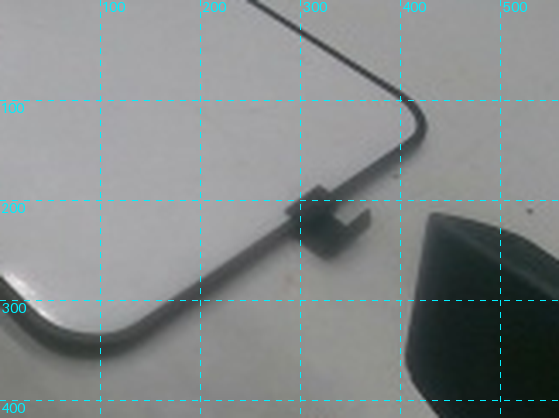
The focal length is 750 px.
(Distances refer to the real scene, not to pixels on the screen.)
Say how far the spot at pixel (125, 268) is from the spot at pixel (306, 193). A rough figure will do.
~0.06 m
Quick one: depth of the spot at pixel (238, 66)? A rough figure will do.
~0.26 m
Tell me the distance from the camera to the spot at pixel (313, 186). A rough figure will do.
~0.22 m
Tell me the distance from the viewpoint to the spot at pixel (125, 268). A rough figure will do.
~0.18 m
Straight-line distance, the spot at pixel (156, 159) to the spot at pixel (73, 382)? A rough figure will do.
~0.08 m
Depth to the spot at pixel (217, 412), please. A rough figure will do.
~0.16 m
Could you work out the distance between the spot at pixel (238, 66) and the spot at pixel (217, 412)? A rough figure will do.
~0.13 m
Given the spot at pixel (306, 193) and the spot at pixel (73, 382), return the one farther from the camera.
the spot at pixel (306, 193)
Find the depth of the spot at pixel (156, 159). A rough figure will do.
~0.21 m
